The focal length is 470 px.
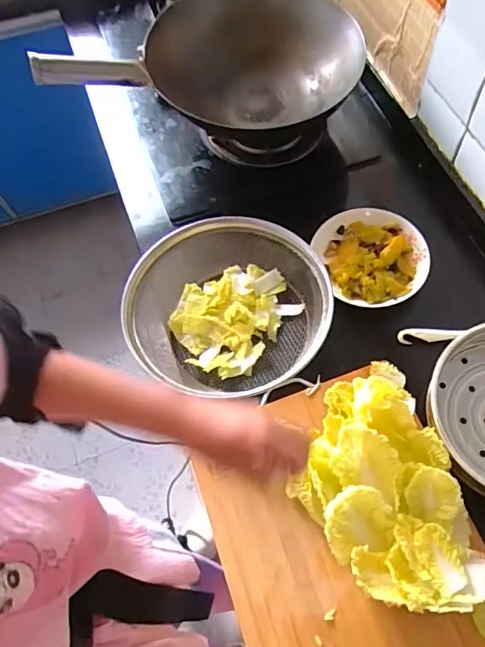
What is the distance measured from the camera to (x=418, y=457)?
1.759 feet

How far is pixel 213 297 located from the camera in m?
0.71

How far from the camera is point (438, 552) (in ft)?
1.64

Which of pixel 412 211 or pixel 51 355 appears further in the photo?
pixel 412 211

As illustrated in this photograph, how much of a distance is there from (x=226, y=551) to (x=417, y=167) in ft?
2.29

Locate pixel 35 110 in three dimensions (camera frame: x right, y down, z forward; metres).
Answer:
(-0.533, -0.557, 1.336)

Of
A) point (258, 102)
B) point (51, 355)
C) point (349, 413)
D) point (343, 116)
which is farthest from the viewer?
point (343, 116)

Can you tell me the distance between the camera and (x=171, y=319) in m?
0.71

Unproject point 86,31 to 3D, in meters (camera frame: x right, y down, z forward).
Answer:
(-0.327, -0.624, 1.079)

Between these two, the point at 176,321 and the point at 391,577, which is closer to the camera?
the point at 391,577

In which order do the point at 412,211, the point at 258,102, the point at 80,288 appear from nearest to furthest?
the point at 412,211, the point at 258,102, the point at 80,288

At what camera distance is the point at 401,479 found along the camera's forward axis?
0.53 meters

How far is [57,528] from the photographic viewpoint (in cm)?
29.2

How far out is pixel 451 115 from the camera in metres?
0.71

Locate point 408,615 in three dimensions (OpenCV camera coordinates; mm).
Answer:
(185, 325, 500)

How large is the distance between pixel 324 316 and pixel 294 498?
0.754 ft

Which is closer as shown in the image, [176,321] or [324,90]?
[176,321]

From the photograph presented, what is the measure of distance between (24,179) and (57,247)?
9.35 inches

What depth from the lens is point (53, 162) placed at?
1505 mm

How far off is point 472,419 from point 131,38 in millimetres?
982

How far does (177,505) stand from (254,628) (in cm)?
83.2

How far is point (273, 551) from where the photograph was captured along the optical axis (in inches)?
21.74

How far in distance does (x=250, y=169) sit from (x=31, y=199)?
99.7 cm
